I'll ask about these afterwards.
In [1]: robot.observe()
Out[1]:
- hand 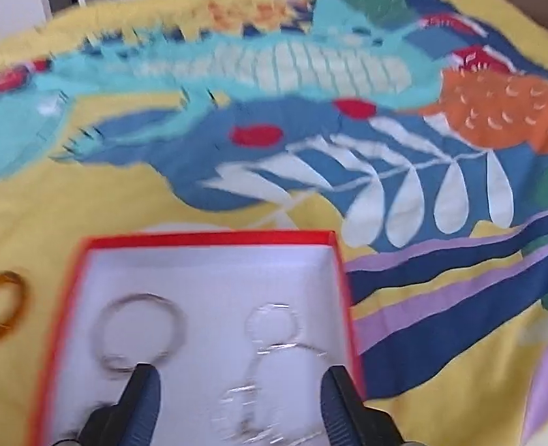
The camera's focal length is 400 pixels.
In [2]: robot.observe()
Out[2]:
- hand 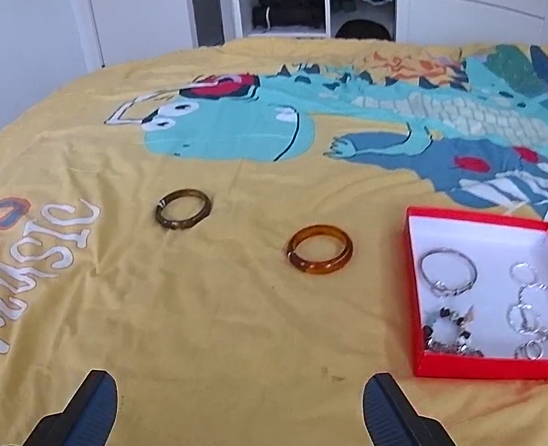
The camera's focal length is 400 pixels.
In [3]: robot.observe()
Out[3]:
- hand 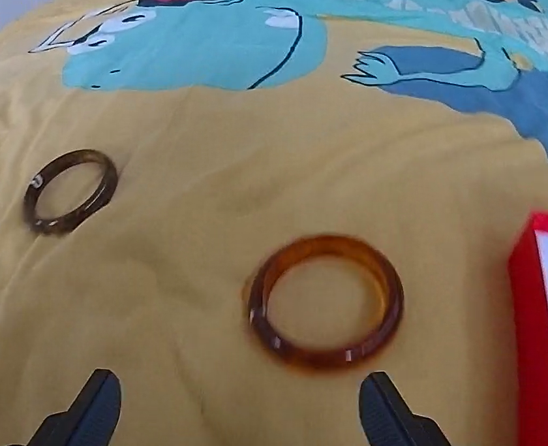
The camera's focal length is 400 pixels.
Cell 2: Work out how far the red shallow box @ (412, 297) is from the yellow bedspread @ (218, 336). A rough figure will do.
8 inches.

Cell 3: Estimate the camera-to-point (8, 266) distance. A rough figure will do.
9 inches.

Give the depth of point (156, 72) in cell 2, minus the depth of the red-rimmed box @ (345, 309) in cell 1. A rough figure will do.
34 inches.

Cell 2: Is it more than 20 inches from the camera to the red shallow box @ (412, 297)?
No.

